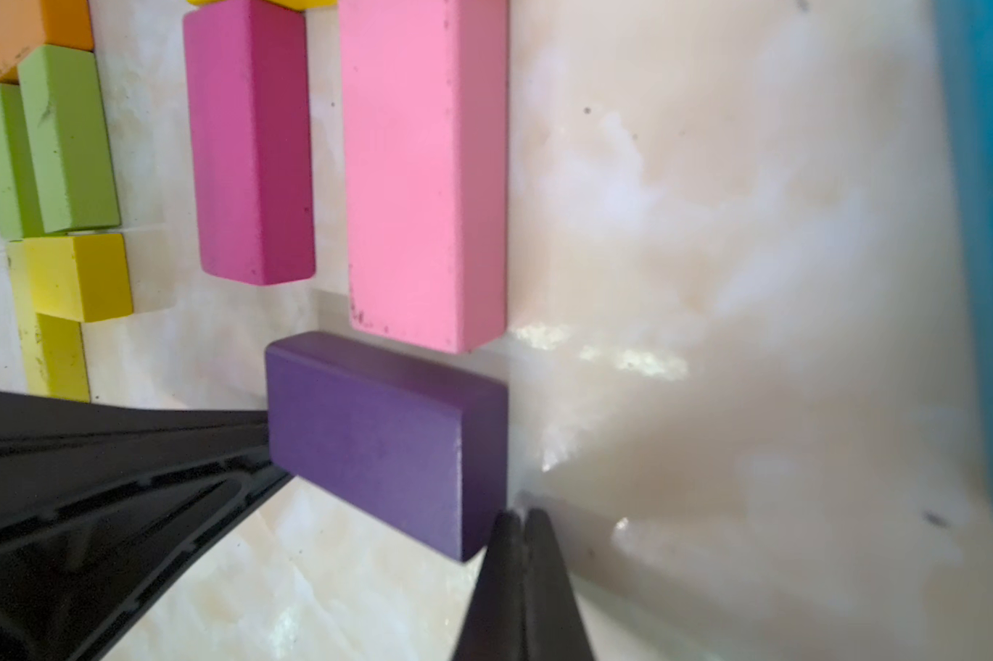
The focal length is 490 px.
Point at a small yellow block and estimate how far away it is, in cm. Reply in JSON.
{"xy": [79, 275], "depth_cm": 17.5}
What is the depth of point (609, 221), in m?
0.084
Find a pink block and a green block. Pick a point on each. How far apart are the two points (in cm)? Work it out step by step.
Pink block: pixel (244, 37), depth ≈ 10.7 cm
Green block: pixel (60, 85), depth ≈ 17.2 cm
Difference in the image plane ≈ 10.5 cm
Depth difference = 17.2 − 10.7 = 6.5 cm
Total distance = √(difference in the image plane² + depth difference²) = √(10.5² + 6.5²) = 12.3 cm
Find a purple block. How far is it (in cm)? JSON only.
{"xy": [389, 426], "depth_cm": 9.3}
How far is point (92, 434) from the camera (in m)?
0.100
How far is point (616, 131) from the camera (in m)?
0.081
